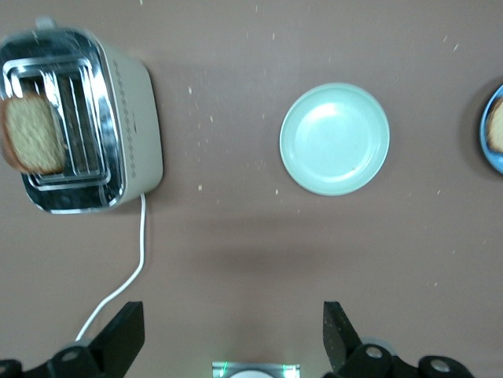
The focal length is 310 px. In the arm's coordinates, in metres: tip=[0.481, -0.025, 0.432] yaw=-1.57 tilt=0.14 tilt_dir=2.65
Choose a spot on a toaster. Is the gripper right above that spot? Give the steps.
Toaster: at (98, 90)
Where the gripper would land: (263, 176)
Gap right in the image ≈ -0.211 m
Gap up in the image ≈ 0.147 m
Image right, in the arm's axes = (cos(yaw), sin(yaw)) = (cos(-1.57), sin(-1.57)) = (0.001, -1.000)
Image up, in the arm's axes = (-sin(yaw), cos(yaw)) = (1.000, 0.001)
Move = gap right × image right + gap up × image up = -0.211 × (0.001, -1.000) + 0.147 × (1.000, 0.001) = (0.147, 0.211) m
Goal = tip + move = (0.481, -0.025) + (0.147, 0.211) = (0.628, 0.186) m
Length of the move = √(0.147² + 0.211²) = 0.257 m
Lined up (within 0.02 m)? 0.257 ≥ 0.02, so no
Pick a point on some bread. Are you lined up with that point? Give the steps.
Bread: at (32, 135)
Where the gripper would land: (263, 176)
Gap right in the image ≈ -0.296 m
Gap up in the image ≈ 0.091 m
Image right, in the arm's axes = (cos(yaw), sin(yaw)) = (cos(-1.57), sin(-1.57)) = (0.001, -1.000)
Image up, in the arm's axes = (-sin(yaw), cos(yaw)) = (1.000, 0.001)
Move = gap right × image right + gap up × image up = -0.296 × (0.001, -1.000) + 0.091 × (1.000, 0.001) = (0.091, 0.296) m
Goal = tip + move = (0.481, -0.025) + (0.091, 0.296) = (0.572, 0.271) m
Length of the move = √(0.091² + 0.296²) = 0.310 m
Lined up (within 0.02 m)? 0.310 ≥ 0.02, so no
